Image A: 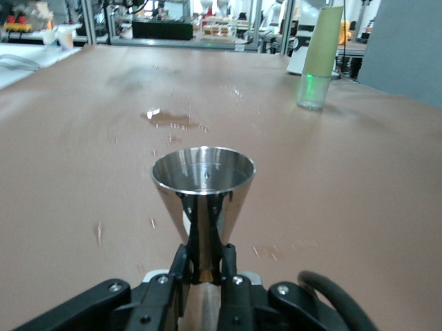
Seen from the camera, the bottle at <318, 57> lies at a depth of 64.3 cm.
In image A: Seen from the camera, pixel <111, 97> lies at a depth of 67.1 cm.
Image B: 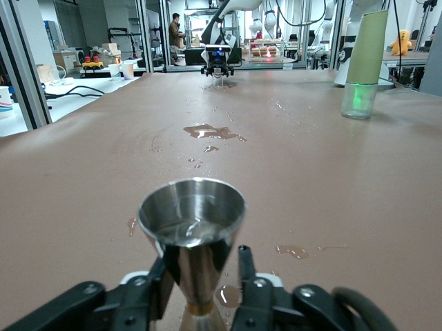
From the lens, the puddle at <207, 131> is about 60.1 cm away.
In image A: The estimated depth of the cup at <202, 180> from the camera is 14.1 cm.
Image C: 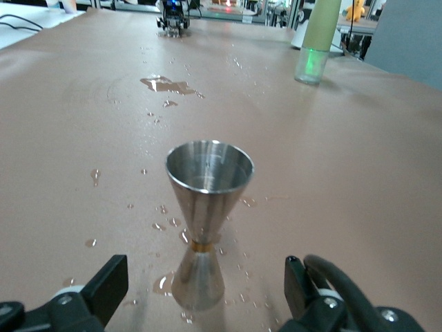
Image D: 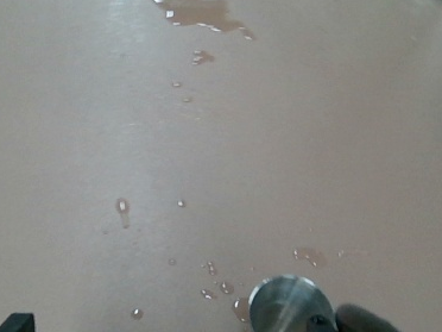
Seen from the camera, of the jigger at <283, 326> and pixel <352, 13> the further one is pixel <352, 13>.
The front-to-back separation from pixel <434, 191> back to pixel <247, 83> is 7.6 cm.
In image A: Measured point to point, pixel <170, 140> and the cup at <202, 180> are 34.9 cm apart.
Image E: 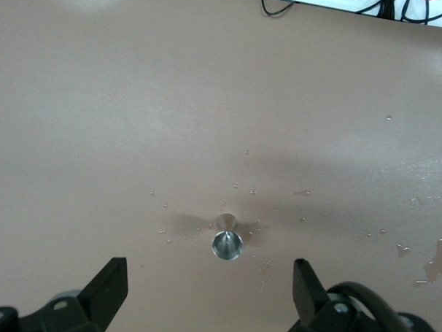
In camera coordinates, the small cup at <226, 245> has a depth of 46.5 cm.
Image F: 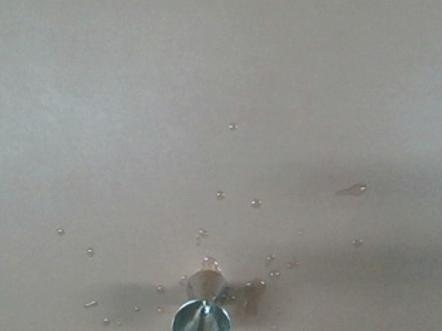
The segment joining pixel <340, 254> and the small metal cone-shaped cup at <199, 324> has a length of 17.6 cm.
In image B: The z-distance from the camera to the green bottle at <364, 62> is 61.3 cm.
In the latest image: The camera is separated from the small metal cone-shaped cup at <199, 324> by 45.3 cm.
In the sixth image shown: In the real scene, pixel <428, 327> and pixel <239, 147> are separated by 27.1 cm, point to point.
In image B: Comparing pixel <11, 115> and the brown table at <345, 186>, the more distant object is pixel <11, 115>.
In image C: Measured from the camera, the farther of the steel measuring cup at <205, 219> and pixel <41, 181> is pixel <41, 181>.
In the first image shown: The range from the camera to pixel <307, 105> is 70.1 cm.
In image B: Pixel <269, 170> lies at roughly 41.5 cm from the camera.
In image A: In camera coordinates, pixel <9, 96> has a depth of 63.4 cm.
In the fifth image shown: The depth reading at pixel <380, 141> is 54.3 cm.
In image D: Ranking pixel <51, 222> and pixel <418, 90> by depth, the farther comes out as pixel <418, 90>.
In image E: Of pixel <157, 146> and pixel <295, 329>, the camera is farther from pixel <157, 146>.
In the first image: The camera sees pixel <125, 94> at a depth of 71.0 cm.
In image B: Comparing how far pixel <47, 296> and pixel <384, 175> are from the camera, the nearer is pixel <47, 296>.
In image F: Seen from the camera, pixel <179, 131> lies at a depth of 55.0 cm.
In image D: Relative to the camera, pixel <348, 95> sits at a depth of 55.0 cm.
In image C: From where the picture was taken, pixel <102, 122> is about 41.5 cm away.
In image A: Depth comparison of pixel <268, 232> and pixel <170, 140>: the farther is pixel <170, 140>.
